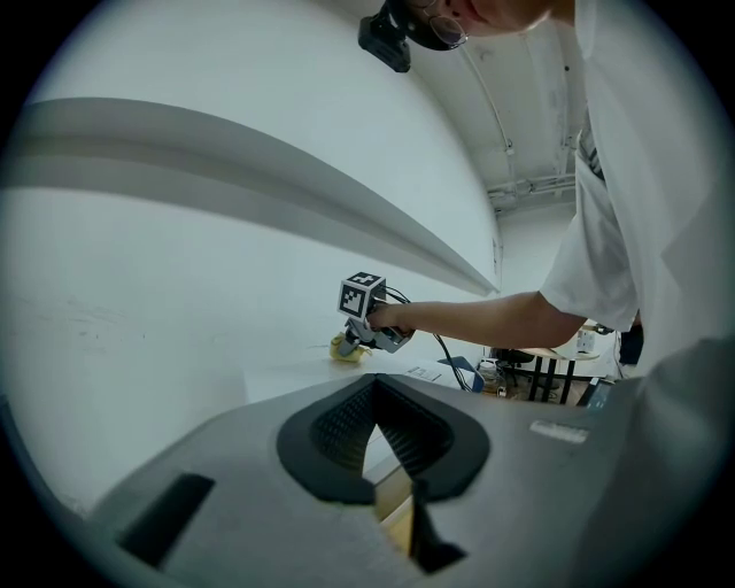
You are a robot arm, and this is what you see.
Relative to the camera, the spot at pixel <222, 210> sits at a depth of 34.8 cm.
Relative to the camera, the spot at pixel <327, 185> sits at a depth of 47.3 cm.
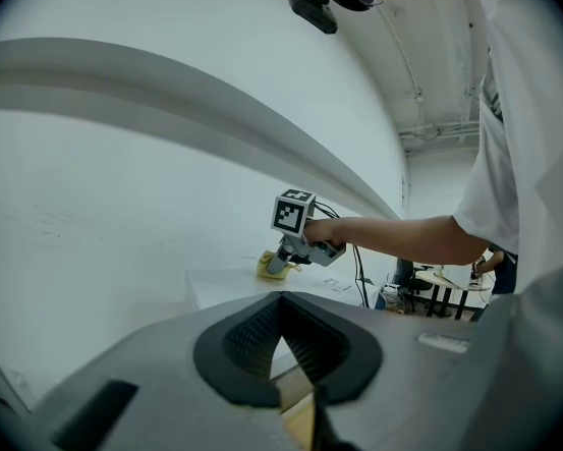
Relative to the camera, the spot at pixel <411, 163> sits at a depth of 264.6 cm.
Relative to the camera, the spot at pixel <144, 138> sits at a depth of 32.1 cm.
